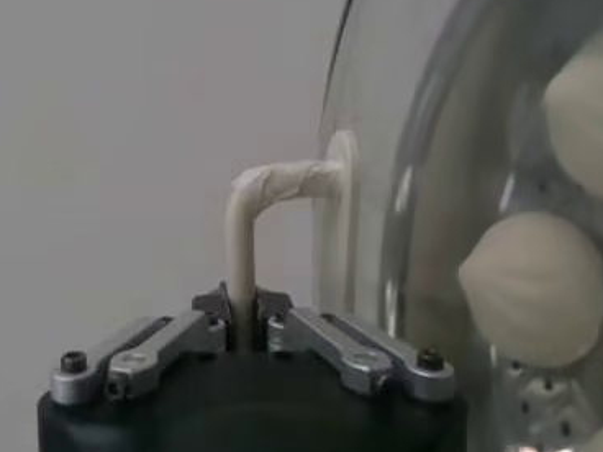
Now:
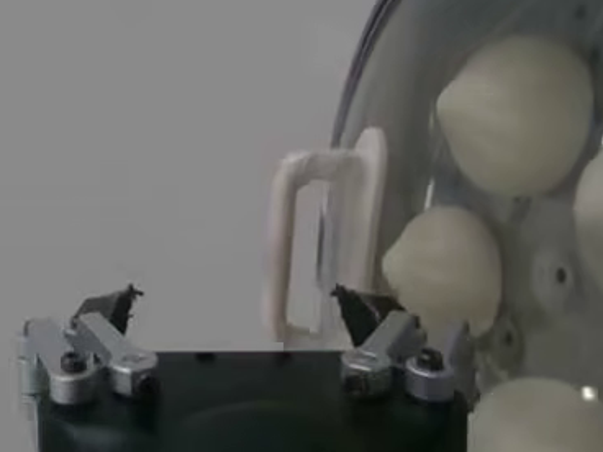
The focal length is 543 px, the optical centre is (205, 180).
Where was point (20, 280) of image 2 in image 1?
[50, 268]
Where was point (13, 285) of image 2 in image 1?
[43, 272]
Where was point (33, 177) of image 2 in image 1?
[70, 161]
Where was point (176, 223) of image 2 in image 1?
[216, 217]
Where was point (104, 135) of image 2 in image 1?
[145, 120]
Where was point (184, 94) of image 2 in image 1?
[231, 81]
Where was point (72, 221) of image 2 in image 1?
[108, 209]
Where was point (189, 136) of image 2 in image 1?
[234, 126]
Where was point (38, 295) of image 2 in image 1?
[68, 284]
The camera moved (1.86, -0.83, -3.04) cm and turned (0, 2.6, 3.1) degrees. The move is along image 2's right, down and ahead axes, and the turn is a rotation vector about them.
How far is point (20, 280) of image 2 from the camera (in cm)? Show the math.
Same point in image 1: (50, 268)
Lens distortion: small
Without the rotation = (50, 268) rotated by (0, -2.6, -3.1) degrees = (28, 278)
Disparity in x = 28 - 20 = 8 px, too small to triangulate
Depth by eye ~ 53.0 cm
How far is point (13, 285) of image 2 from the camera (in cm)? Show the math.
Same point in image 1: (43, 272)
Lens distortion: small
Without the rotation = (43, 272) rotated by (0, -2.6, -3.1) degrees = (21, 283)
Disparity in x = 21 - 13 = 8 px, too small to triangulate
Depth by eye ~ 52.8 cm
